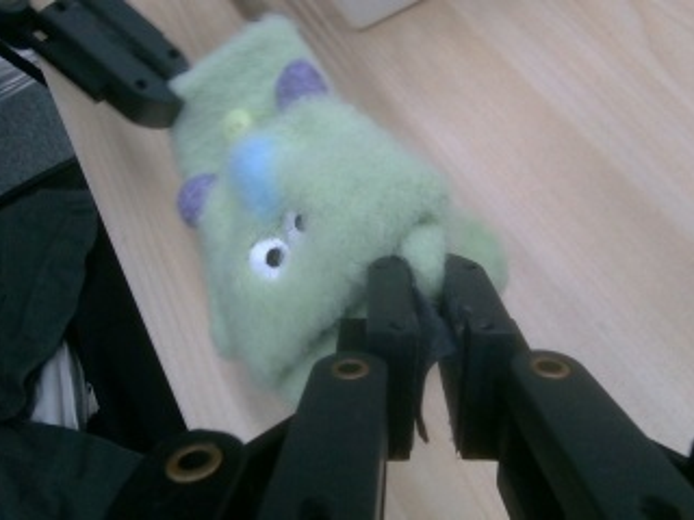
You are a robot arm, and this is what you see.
| distance camera to the surface at <293, 336> | 9.1 cm |
| the surface at <163, 48> depth value | 14.7 cm |
| closer: the surface at <391, 37> or the surface at <270, 196> | the surface at <270, 196> |
